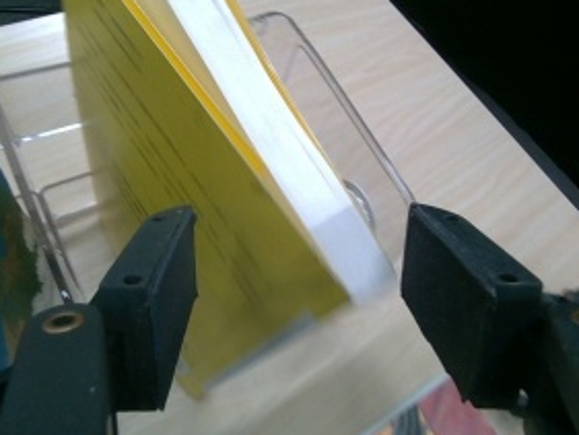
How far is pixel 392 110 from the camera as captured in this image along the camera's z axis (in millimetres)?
458

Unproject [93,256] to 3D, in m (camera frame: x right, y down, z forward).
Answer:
(-0.137, 0.027, 0.304)

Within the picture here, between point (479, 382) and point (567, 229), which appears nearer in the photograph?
point (479, 382)

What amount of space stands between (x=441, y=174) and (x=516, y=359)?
38.7cm

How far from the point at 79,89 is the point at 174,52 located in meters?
0.09

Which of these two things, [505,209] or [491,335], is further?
[505,209]

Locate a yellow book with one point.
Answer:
(172, 170)

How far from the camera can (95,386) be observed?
5.3 centimetres

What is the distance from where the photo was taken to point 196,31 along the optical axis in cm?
13.1

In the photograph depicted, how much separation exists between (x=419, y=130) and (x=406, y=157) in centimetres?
4.0

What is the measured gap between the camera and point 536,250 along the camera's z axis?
43.8 centimetres

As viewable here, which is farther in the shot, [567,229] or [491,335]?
[567,229]

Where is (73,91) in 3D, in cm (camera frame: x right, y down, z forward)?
(-10.7, -6.2, 21.2)

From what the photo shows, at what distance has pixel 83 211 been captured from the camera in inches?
12.36

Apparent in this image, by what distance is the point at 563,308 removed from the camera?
0.238ft

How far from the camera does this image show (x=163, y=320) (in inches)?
3.02

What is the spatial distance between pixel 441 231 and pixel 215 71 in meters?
0.08

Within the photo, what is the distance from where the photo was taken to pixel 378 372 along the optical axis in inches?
13.25
